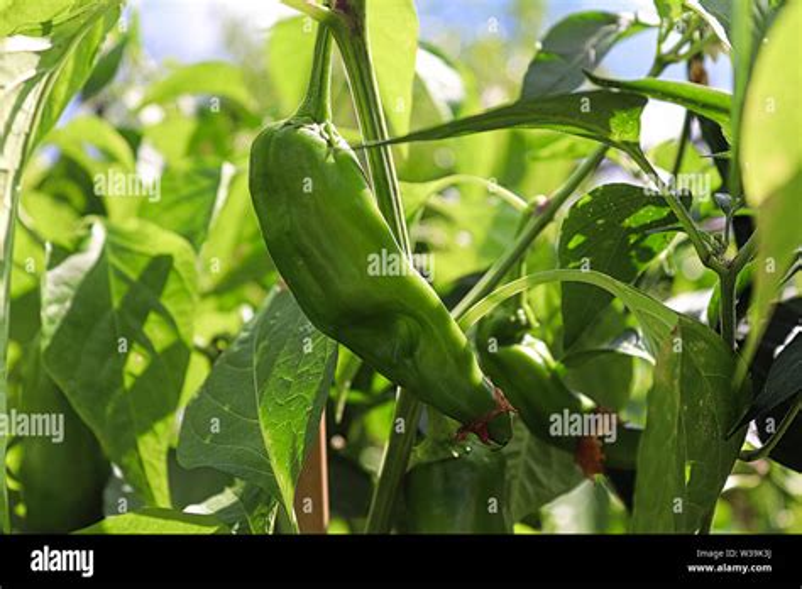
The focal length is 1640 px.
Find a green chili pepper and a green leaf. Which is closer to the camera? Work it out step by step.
Green chili pepper: pixel (359, 266), depth ≈ 53.1 cm
Green leaf: pixel (124, 342), depth ≈ 70.2 cm
Depths: 53.1 < 70.2
Closer: green chili pepper
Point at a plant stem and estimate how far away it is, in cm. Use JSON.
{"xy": [371, 115], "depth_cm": 56.6}
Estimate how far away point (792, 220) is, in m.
0.37
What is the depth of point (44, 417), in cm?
73.8
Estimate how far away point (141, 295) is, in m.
0.73
